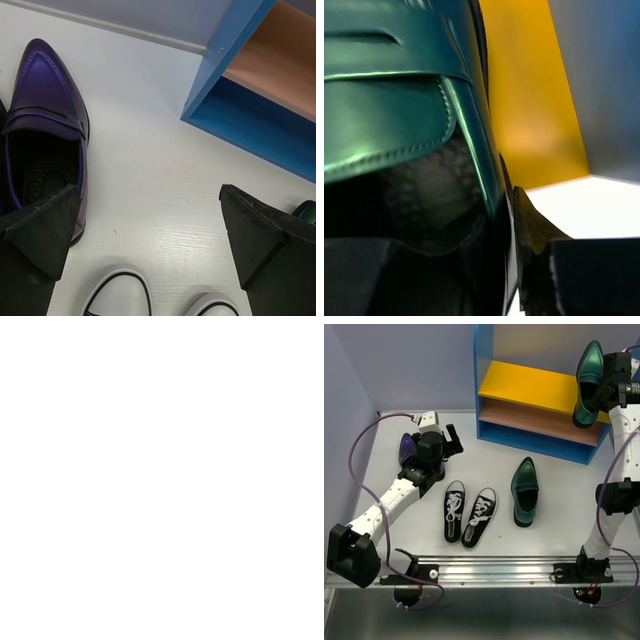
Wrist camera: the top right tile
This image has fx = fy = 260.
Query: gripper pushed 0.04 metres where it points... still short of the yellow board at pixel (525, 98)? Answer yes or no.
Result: Yes.
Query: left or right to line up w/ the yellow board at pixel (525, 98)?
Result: Right.
